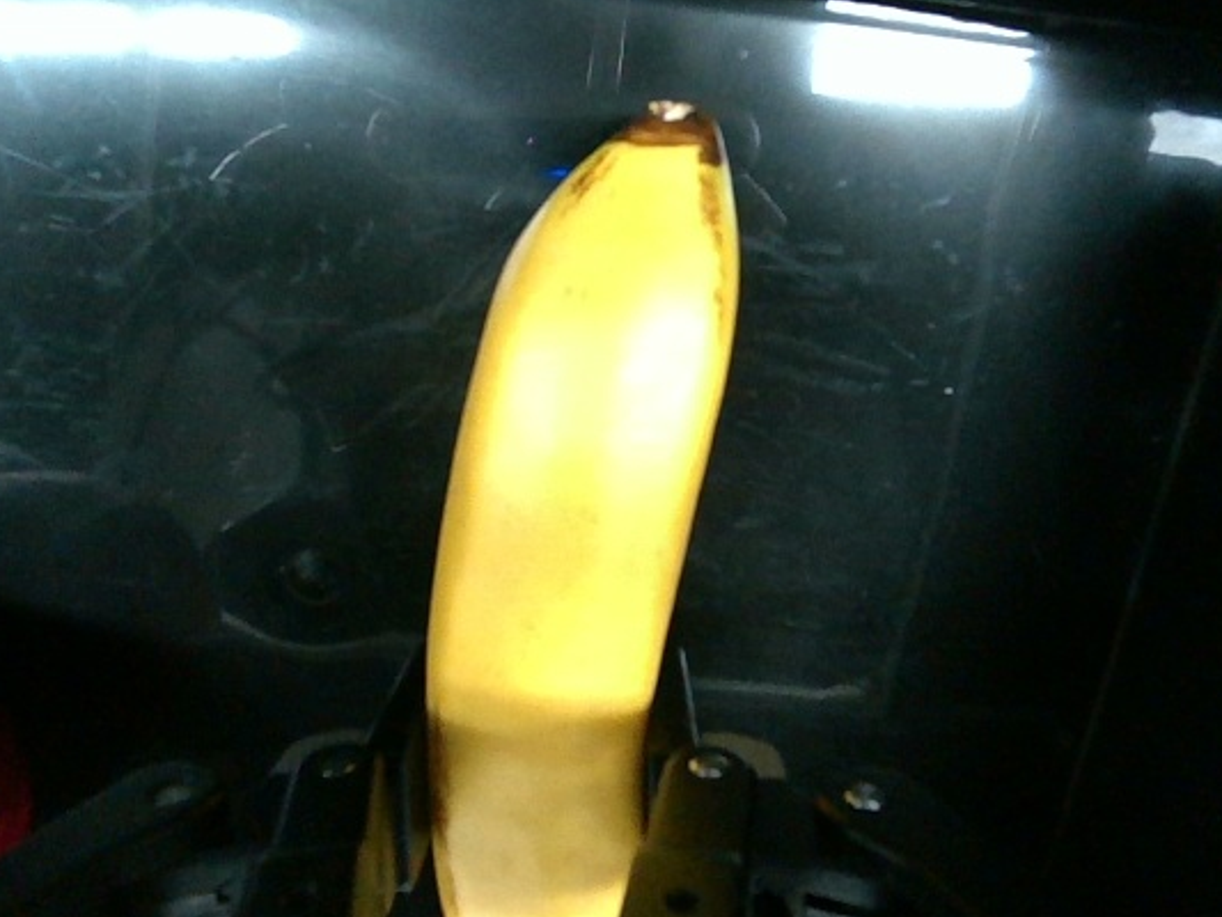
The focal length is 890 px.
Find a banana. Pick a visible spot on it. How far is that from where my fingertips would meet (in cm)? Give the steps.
Where the fingertips would meet: pixel (545, 728), depth ≈ 16.4 cm
Banana: pixel (583, 498), depth ≈ 11.2 cm
Ahead = object depth − fingertip depth = 11.2 − 16.4 = -5.2 cm
Right of the fingertips ≈ 0.8 cm
Down from the fingertips ≈ -4.9 cm
Total distance = √(ahead² + right² + down²) = √((-5.2)² + 0.8² + (-4.9)²) = 7.2 cm
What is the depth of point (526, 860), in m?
0.123
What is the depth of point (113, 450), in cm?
15.3
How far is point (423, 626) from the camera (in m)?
0.162
